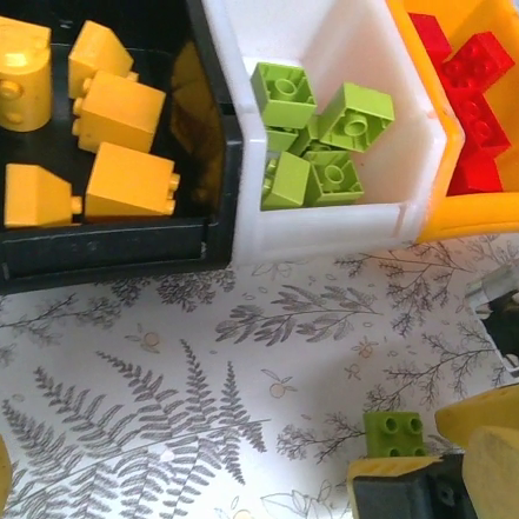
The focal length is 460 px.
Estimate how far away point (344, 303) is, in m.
0.284
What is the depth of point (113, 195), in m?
0.223
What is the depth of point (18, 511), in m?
0.195
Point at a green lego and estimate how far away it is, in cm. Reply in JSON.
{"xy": [394, 432], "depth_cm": 24.6}
